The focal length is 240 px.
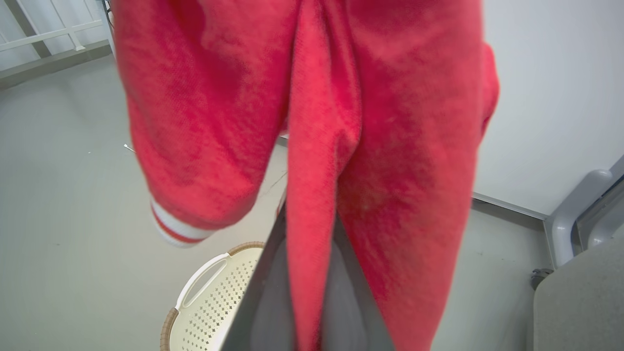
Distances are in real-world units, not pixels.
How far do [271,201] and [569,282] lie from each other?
2.154ft

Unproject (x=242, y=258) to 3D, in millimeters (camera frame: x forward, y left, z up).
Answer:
(451, 128, -160)

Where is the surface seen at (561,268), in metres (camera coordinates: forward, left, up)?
(0.373, -0.423, -0.159)

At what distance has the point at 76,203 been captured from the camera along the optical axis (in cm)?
76.7

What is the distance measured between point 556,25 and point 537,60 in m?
0.06

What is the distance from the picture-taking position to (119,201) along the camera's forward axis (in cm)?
76.3

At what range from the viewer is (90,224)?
27.38 inches

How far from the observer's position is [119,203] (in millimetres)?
757

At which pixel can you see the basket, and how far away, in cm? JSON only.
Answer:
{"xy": [209, 302], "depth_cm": 42.5}

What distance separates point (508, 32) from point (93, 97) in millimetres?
1980

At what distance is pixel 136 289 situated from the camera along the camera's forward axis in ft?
1.80

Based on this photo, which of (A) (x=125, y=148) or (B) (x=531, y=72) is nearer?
(B) (x=531, y=72)

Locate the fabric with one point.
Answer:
(317, 170)

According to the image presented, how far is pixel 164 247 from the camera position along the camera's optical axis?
0.63 meters

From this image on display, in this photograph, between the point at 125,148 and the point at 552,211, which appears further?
the point at 125,148

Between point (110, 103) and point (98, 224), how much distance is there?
99.7cm

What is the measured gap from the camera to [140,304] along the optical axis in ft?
1.72

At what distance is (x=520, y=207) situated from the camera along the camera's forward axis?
588 millimetres

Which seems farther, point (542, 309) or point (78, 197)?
point (78, 197)
